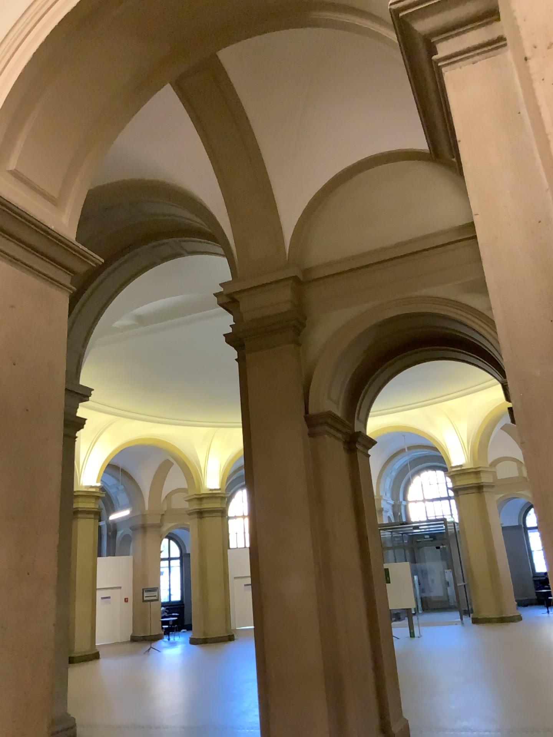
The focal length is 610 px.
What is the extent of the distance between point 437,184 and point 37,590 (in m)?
2.01

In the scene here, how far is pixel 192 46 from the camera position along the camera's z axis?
2789mm

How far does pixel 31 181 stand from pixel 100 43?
661mm

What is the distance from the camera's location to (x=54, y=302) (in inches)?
104

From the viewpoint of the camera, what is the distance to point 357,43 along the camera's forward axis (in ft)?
8.15

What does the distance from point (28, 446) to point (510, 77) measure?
6.64 ft

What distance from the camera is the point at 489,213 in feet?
4.97

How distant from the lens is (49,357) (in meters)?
2.54

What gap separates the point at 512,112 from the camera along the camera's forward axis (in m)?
1.56

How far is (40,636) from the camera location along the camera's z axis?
2225mm

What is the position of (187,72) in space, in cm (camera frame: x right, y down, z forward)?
(-41, -135, 288)

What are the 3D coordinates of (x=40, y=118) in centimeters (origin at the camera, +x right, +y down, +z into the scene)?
(-100, -103, 261)

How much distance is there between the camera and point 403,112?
240 cm

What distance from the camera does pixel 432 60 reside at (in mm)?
1746

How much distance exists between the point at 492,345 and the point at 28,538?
69.7 inches

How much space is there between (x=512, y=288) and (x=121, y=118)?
2205 millimetres

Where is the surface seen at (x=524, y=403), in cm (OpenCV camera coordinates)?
(55, 9, 135)
